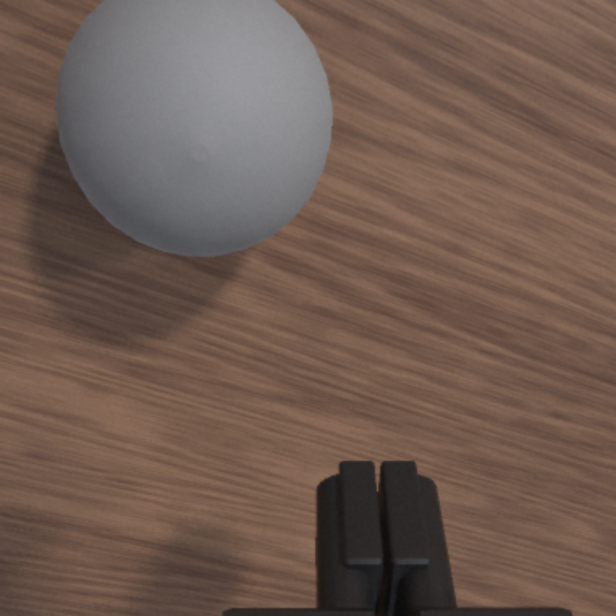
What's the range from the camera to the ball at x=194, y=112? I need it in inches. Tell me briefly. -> About 3.8 inches from the camera.
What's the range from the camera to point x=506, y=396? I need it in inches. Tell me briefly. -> About 7.0 inches from the camera.
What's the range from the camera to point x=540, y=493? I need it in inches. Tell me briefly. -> About 7.6 inches from the camera.
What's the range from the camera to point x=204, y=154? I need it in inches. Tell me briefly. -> About 3.9 inches from the camera.
